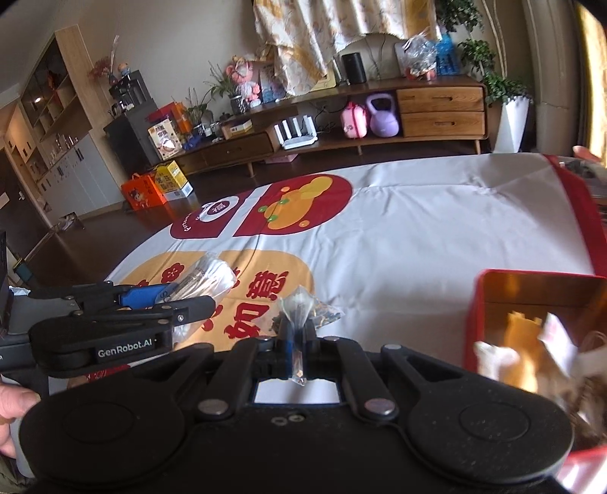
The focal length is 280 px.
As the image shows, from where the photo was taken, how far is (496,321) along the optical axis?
0.783 ft

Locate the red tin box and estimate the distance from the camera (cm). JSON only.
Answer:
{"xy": [531, 281], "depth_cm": 20.9}

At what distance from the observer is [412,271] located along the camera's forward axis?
0.336m

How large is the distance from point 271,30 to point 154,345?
1.796 m

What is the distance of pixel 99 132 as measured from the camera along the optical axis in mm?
2107

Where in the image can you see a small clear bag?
(300, 310)

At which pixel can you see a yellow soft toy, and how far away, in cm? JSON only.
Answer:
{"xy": [522, 331], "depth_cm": 18.3}

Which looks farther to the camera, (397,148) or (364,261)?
(397,148)

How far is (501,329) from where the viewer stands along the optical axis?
23.1cm

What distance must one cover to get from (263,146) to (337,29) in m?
0.900

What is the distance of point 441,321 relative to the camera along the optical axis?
0.271 m

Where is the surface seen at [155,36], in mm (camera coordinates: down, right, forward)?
(-1806, -1160, 1544)

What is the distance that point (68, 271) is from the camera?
2021mm

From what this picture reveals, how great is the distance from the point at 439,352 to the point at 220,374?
0.245m

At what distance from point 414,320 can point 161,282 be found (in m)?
0.435

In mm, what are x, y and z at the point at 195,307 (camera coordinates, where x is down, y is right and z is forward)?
(34, -70, 183)

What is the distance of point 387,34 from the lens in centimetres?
122.9

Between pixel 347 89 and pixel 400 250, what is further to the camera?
pixel 347 89

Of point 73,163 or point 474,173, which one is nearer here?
point 474,173

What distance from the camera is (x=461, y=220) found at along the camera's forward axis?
371 mm
